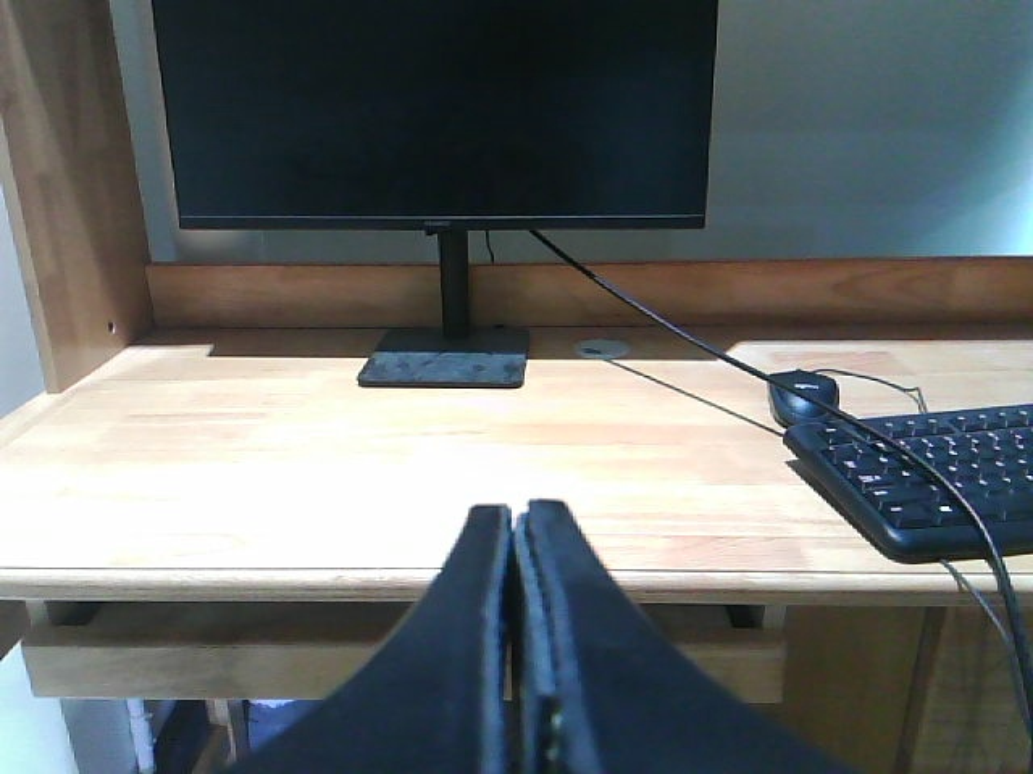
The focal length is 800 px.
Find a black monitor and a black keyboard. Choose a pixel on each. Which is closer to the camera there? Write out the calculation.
Black monitor: pixel (436, 105), depth ≈ 78.0 cm
Black keyboard: pixel (928, 476), depth ≈ 56.8 cm
Comparison: 56.8 < 78.0
Closer: black keyboard
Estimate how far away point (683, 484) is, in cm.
62.3
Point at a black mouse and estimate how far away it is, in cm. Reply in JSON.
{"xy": [802, 395], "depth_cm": 67.4}
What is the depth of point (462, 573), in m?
0.092
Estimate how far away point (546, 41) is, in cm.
76.1
